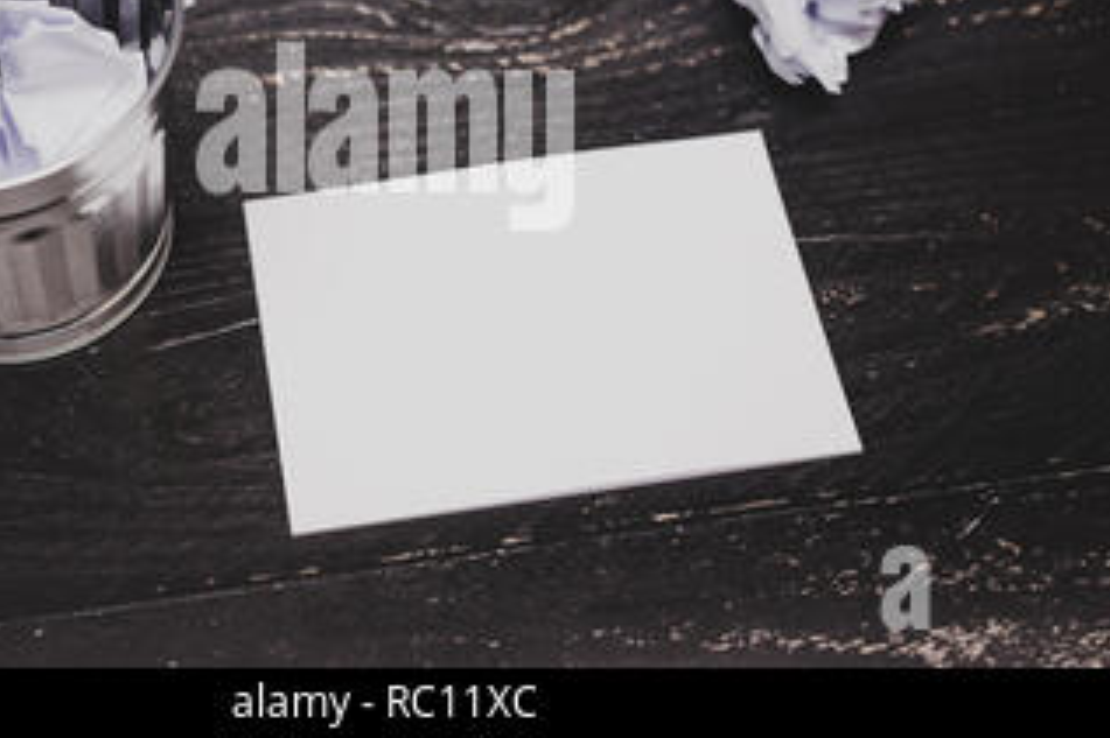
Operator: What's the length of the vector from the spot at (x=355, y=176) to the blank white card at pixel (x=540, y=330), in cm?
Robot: Approximately 4.3 centimeters.
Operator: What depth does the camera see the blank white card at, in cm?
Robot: Estimated at 49.3 centimeters.
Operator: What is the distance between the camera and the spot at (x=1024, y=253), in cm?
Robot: 50.2 centimeters, roughly.
